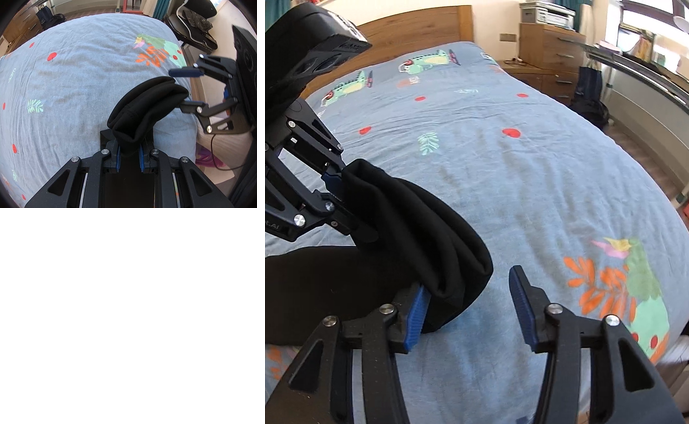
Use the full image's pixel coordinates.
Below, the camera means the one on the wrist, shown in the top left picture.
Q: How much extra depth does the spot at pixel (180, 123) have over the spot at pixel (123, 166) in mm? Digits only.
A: 55
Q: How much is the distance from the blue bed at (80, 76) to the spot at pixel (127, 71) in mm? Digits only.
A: 139
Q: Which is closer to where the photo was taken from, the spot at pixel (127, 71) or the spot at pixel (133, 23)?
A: spot at pixel (127, 71)
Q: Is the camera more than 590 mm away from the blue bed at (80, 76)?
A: no
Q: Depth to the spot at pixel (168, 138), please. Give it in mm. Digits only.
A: 257
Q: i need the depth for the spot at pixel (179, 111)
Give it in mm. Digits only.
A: 273
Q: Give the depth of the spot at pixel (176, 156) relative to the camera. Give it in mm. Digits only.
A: 249
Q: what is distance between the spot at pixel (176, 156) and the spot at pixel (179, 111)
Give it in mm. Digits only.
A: 138
